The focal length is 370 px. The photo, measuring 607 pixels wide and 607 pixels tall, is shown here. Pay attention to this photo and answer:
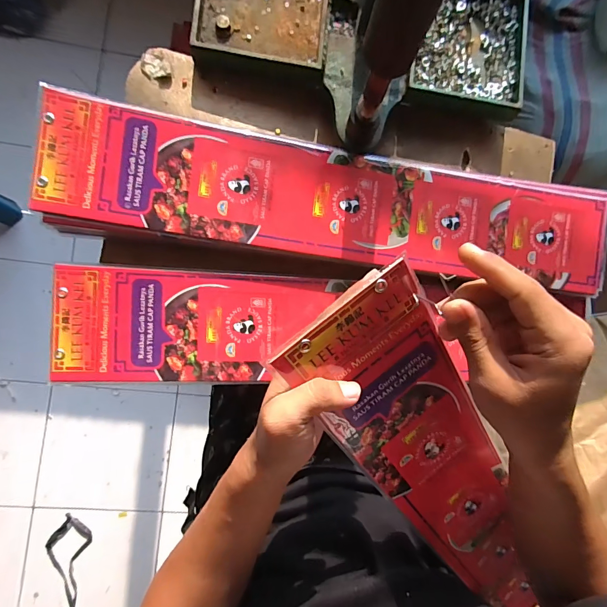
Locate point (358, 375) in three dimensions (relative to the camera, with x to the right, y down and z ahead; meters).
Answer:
(0.040, 0.052, 0.256)

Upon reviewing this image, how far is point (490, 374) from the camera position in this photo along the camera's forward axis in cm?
21.9

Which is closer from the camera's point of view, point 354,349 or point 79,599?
point 354,349

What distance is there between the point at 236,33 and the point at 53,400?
102.4cm

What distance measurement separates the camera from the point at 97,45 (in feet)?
4.047

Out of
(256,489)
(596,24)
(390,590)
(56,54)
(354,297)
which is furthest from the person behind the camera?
(56,54)

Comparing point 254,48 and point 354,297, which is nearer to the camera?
point 354,297

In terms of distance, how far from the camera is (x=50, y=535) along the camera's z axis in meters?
0.980

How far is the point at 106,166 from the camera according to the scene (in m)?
0.362

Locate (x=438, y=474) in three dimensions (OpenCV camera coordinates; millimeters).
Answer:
(126, 159, 326)

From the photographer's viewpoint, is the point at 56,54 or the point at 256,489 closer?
the point at 256,489

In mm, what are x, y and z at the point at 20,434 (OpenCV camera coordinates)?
(-759, 359, 1017)

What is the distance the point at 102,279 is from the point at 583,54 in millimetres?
1217

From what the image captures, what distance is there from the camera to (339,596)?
0.304 metres

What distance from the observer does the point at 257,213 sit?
37.6 centimetres

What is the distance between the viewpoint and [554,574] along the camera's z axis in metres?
0.304

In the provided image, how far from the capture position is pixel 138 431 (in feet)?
3.384

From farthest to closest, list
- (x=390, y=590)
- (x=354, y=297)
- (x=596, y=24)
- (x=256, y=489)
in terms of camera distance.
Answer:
1. (x=596, y=24)
2. (x=390, y=590)
3. (x=256, y=489)
4. (x=354, y=297)

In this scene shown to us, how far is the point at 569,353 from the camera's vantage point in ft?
0.643

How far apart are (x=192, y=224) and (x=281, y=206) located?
87 millimetres

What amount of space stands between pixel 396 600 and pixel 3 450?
3.772 ft

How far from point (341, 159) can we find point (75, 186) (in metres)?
0.248

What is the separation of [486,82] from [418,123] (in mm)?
88
